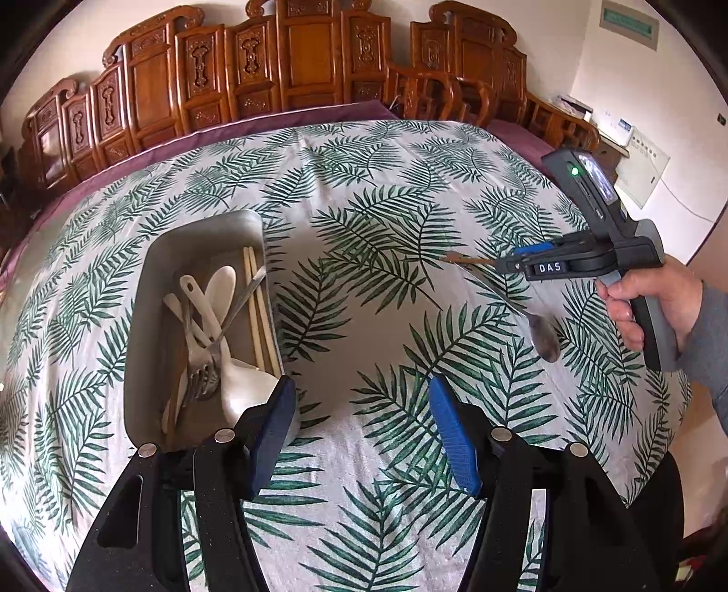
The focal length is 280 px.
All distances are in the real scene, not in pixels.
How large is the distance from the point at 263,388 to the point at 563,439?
247mm

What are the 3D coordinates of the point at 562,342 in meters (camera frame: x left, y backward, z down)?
(-0.206, -0.236, 0.034)

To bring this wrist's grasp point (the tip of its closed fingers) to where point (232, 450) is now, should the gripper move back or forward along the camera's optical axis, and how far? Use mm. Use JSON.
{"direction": "back", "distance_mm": 60}

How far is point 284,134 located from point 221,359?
1.588 ft

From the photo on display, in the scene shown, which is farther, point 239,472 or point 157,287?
point 157,287

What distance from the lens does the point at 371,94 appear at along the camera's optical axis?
0.96 m

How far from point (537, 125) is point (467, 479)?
1649 mm

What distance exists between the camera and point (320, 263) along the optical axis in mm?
273

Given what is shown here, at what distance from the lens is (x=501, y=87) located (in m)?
0.98

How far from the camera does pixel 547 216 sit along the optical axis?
367 millimetres

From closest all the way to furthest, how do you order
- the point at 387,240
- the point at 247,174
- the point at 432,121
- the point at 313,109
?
1. the point at 387,240
2. the point at 247,174
3. the point at 432,121
4. the point at 313,109

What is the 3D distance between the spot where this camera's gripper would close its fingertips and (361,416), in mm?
74

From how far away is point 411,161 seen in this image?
0.42 m

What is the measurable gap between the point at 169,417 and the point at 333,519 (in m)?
0.15

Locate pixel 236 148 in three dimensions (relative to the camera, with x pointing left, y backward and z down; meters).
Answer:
(0.249, -0.443, -0.318)

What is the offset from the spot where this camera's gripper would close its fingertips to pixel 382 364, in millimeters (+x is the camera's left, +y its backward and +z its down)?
(-15, -86, 8)

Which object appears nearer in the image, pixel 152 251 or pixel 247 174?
pixel 152 251

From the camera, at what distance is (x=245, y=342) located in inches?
8.54

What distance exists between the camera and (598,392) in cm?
20.3

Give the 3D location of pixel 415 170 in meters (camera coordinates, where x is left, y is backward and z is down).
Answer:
(-0.082, -0.400, -0.221)

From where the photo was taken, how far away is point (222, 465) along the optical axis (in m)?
0.06

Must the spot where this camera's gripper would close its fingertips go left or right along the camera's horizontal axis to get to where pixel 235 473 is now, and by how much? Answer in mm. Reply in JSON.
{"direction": "left", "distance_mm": 36}

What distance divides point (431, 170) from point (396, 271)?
0.24 metres

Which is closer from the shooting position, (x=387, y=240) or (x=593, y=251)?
(x=593, y=251)

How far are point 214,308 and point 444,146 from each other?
51.0 cm

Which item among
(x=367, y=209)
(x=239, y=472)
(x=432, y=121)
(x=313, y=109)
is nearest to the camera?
(x=239, y=472)

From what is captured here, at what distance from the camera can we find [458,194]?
14.46 inches
